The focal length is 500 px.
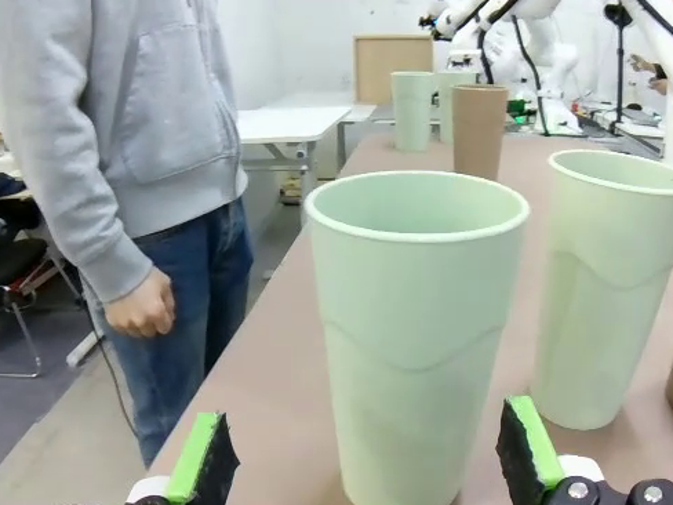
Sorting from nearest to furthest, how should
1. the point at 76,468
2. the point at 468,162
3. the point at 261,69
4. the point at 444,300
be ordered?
the point at 444,300, the point at 468,162, the point at 76,468, the point at 261,69

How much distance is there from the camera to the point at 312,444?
0.950 feet

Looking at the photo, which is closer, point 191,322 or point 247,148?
point 191,322

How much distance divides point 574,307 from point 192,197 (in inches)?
21.50

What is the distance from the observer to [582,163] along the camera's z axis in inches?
11.19

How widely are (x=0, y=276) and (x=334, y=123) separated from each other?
4.727ft

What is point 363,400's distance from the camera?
7.92 inches

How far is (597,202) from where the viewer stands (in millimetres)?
222

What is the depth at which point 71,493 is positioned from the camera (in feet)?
4.00

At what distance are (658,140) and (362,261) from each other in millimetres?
2393

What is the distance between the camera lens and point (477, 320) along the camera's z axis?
0.18 metres

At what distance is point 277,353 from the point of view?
0.38 meters

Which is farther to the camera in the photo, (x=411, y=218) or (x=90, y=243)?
(x=90, y=243)

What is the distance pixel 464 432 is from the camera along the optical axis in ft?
0.69

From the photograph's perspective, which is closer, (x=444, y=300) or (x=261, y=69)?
(x=444, y=300)

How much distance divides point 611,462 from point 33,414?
1.85 m

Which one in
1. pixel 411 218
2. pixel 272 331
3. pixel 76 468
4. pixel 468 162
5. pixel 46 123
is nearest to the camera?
pixel 411 218

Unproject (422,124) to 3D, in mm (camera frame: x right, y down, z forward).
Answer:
(178, -262, 1002)

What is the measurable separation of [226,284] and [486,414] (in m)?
0.63

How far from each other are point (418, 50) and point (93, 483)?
2.32m

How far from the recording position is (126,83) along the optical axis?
57.9 centimetres

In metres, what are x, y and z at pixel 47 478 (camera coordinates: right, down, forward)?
(-0.891, 0.696, 1.260)

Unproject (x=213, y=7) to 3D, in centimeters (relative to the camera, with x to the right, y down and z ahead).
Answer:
(-19.1, -38.9, 71.3)
